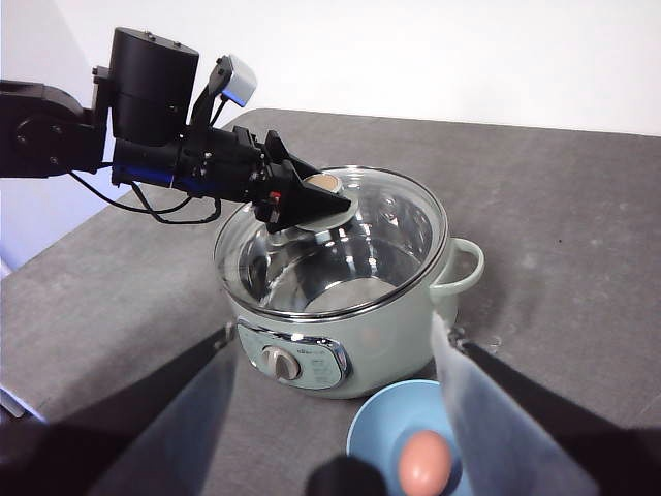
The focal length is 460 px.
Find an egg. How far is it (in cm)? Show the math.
Pixel: (425, 463)
Edge pixels: (398, 462), (452, 462)
Size in the image = 452 − 398 = 54 px
Physical size ≈ 4.4 cm
Depth = focal length × physical size ÷ size in the image = 460 × 4.4 ÷ 54 = 37.5 cm
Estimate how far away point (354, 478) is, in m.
0.408
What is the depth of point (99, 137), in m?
0.334
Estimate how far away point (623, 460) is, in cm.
6.1
